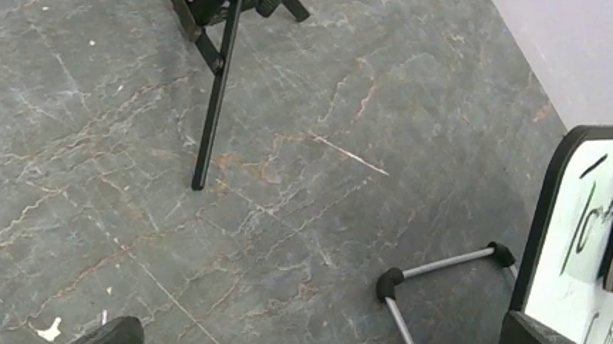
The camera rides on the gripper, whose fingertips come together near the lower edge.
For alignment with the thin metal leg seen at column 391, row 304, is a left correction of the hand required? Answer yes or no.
No.
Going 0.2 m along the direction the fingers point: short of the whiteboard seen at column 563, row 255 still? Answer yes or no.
No.
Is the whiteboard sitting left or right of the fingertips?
Right.
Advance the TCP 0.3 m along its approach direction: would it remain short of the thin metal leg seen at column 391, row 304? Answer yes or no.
No.
